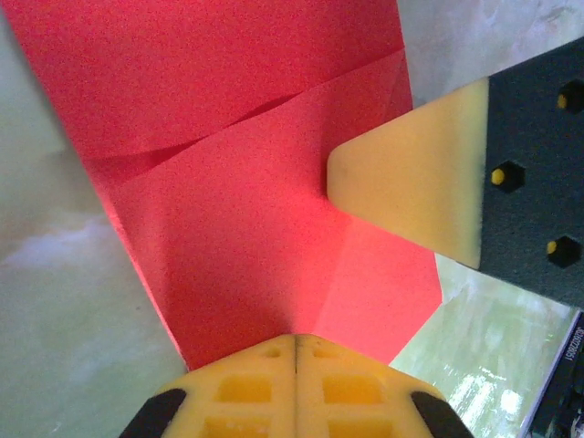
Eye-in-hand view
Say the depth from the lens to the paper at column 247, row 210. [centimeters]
8.1
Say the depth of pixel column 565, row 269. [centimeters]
6.5
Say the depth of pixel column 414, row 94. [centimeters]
11.9
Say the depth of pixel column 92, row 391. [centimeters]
6.4
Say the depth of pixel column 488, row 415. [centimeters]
20.7
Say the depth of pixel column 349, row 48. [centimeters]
9.6
